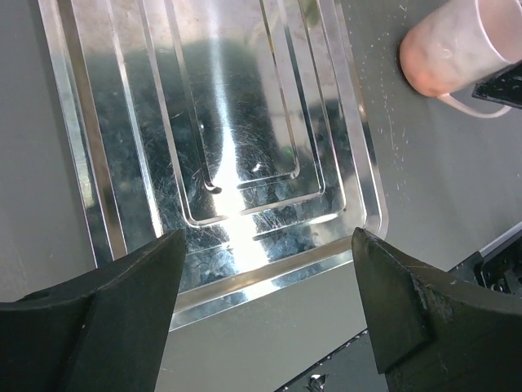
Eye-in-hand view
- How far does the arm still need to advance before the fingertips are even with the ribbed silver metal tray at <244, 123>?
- 138 mm more.
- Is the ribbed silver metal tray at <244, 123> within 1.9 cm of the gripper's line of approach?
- no
